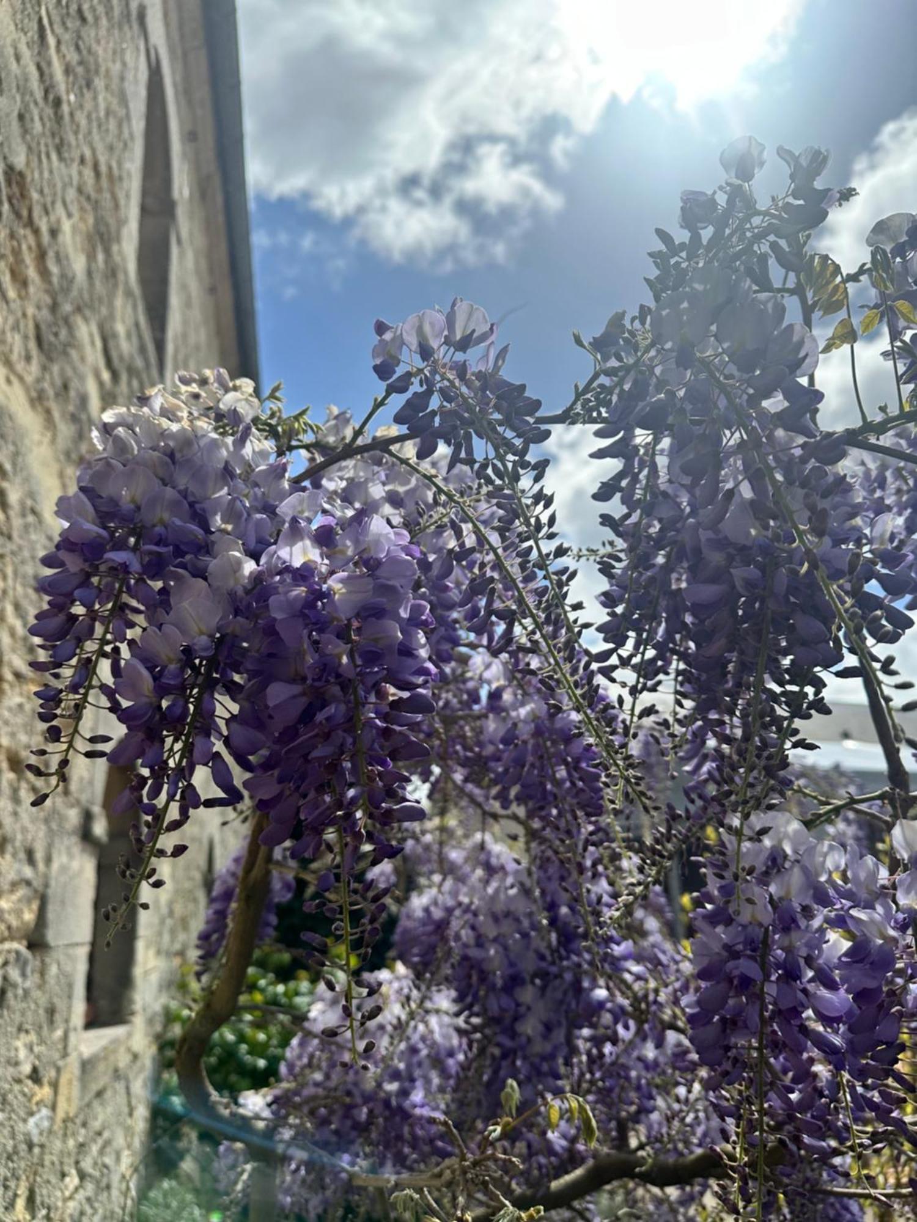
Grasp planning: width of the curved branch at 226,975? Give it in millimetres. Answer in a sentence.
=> The span of the curved branch at 226,975 from edge to edge is 44 millimetres.
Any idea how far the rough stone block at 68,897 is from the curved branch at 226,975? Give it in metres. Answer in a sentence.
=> From the rough stone block at 68,897 to the curved branch at 226,975 it is 1.115 metres.
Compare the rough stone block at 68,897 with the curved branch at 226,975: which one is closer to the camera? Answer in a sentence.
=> Of the rough stone block at 68,897 and the curved branch at 226,975, the shallower in depth is the curved branch.
